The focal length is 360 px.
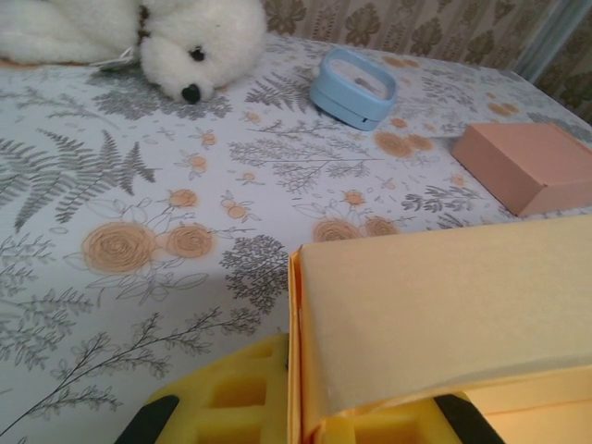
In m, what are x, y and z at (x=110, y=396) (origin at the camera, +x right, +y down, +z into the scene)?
(-0.085, 0.079, 0.161)

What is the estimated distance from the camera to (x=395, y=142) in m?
0.396

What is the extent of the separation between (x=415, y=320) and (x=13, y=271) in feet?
0.699

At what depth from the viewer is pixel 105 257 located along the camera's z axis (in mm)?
208

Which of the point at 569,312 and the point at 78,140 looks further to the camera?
the point at 78,140

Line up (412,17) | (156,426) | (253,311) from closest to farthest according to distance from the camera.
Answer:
1. (156,426)
2. (253,311)
3. (412,17)

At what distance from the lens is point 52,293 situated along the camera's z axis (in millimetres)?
186

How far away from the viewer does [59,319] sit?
178 millimetres

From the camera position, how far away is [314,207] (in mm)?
286

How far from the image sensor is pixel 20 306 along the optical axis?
0.178 meters

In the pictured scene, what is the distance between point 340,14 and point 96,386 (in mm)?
606

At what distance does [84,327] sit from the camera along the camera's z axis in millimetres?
179

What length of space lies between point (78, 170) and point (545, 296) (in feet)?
0.901

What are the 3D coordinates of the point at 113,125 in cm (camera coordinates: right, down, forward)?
(-15.1, -7.9, 29.1)

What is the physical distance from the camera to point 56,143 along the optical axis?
26.1 centimetres

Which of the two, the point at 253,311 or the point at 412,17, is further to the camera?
the point at 412,17

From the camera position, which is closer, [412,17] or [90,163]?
[90,163]

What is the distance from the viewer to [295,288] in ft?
0.268

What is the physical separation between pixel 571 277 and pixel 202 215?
21.8 cm

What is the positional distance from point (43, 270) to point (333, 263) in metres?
0.188

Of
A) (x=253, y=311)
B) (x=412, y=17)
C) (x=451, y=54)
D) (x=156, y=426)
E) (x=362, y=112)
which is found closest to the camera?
(x=156, y=426)

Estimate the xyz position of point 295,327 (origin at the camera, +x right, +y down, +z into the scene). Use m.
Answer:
(-0.001, 0.022, 0.074)

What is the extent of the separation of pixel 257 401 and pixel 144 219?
194 millimetres
